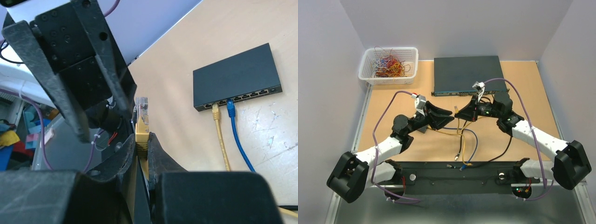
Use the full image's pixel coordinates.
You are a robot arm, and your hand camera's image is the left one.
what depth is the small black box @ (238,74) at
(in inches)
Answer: Depth: 14.0 in.
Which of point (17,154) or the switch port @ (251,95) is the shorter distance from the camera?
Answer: The switch port @ (251,95).
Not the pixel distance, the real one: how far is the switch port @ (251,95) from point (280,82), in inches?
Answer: Somewhere around 1.9 in.
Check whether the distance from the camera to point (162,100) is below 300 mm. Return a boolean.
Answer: False
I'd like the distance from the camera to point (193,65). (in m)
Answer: 0.480 m.
